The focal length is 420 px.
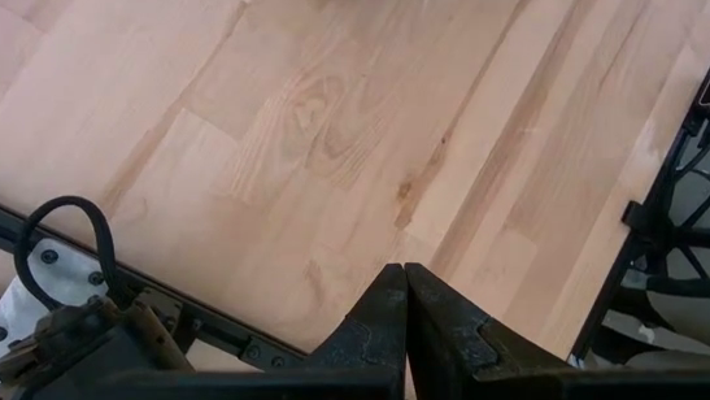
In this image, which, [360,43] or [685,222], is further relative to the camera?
[685,222]

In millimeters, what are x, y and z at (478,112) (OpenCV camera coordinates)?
(110, -78, 372)

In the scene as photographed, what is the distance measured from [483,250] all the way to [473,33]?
0.632 feet

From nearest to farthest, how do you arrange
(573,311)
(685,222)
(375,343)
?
(375,343) → (573,311) → (685,222)

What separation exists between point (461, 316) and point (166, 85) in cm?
29.7

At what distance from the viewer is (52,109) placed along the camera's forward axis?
11.28 inches

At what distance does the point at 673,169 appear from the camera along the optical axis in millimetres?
433

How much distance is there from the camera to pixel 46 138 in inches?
11.27

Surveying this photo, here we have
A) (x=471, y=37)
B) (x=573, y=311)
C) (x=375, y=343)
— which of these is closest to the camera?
(x=375, y=343)

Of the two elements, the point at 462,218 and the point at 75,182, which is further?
the point at 462,218

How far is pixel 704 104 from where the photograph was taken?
0.424 metres

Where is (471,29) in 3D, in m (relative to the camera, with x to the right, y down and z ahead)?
(0.102, -0.149, 0.366)

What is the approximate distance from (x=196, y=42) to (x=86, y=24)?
0.070m

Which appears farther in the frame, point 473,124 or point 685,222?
point 685,222

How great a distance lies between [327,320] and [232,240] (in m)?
0.100

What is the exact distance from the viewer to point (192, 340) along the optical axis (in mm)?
303

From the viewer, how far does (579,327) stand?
0.412m

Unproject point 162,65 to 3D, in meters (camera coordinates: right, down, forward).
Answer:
(-0.136, -0.095, 0.303)

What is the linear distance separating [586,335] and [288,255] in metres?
0.311

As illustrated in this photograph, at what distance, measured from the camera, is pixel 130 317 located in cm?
17.8

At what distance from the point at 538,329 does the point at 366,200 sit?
216mm

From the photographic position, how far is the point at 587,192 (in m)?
0.408

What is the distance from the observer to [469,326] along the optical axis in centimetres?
6.7
